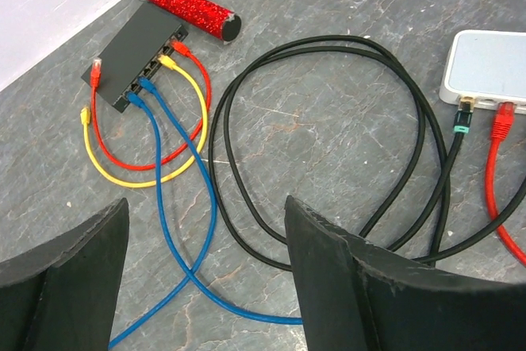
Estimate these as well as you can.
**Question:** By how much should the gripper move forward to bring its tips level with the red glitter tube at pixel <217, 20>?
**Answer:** 14.0 inches

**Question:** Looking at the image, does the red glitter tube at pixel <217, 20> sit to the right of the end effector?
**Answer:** Yes

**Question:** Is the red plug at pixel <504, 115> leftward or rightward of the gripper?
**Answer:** Right

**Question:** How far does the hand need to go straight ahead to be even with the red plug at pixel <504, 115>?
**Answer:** 5.6 inches

